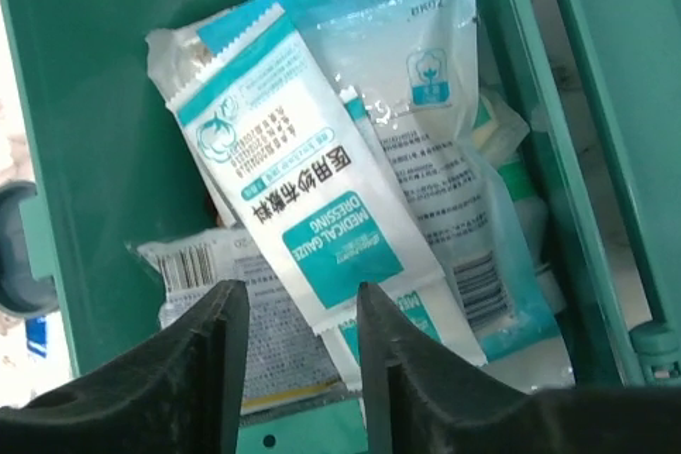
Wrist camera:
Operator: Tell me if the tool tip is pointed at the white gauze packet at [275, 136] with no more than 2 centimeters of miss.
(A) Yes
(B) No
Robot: (A)
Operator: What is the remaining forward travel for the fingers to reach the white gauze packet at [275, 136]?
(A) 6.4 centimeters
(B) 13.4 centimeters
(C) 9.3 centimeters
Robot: (A)
